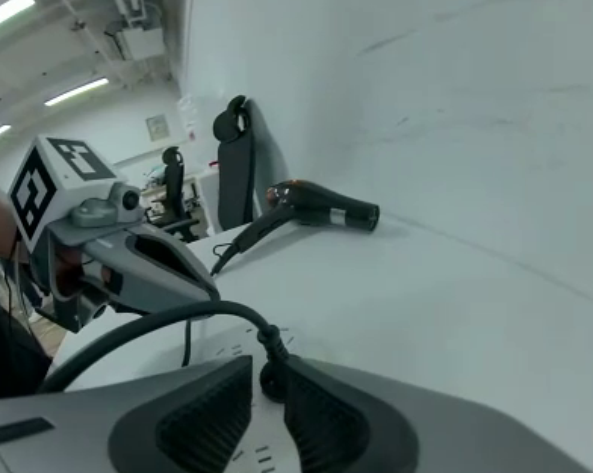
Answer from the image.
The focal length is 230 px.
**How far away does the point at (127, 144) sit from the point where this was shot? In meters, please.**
About 3.592 m.

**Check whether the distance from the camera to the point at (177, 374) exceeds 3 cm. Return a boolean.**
True

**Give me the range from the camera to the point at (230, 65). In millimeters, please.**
About 953 mm from the camera.

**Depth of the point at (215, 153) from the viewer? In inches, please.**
Roughly 50.5 in.

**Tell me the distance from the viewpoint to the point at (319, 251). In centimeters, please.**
Maybe 35.4 cm.

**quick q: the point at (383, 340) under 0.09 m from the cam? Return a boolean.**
False

